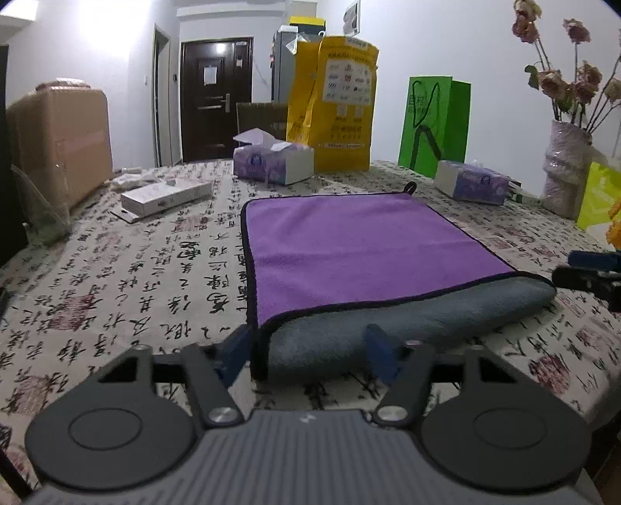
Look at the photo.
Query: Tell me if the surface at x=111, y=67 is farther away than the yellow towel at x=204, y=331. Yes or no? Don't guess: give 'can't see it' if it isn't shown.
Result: can't see it
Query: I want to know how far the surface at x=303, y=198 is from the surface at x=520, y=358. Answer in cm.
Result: About 35.1 centimetres.
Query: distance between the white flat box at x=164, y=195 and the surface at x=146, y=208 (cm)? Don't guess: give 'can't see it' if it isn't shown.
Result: Straight line: 3.7 centimetres.
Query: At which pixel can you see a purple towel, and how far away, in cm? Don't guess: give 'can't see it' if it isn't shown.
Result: x=349, y=248, 29.8 centimetres
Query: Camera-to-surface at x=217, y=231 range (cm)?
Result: The surface at x=217, y=231 sits about 33.6 centimetres away.
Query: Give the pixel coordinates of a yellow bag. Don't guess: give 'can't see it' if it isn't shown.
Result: x=334, y=105
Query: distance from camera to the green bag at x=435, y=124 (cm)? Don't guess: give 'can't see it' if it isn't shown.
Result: Roughly 61.9 centimetres.
